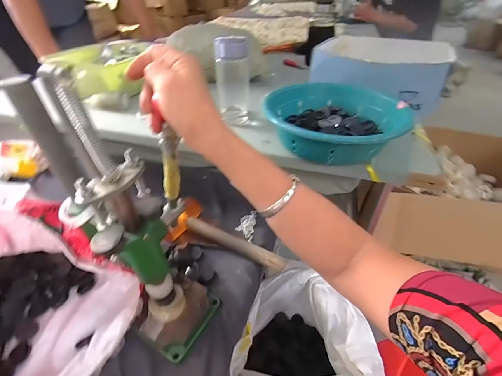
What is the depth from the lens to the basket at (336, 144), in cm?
50.6
